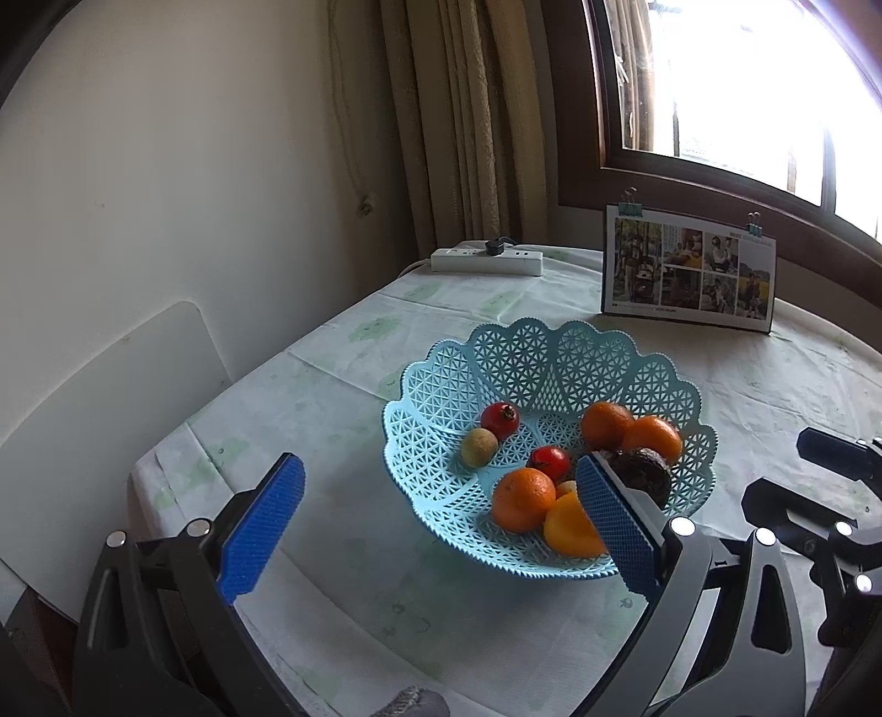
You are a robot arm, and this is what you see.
Distance from camera: which is greater, the small tan fruit at (479, 447) or the blue lattice basket?
The blue lattice basket is further.

Would the tomato at (500, 419) go between two walls 2.7 inches apart? Return a boolean.
true

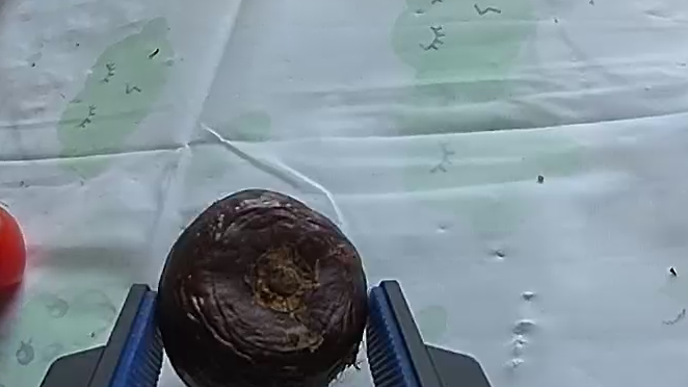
Would the dark brown wrinkled fruit go between two walls 0.99 inches apart? Return a boolean.
false

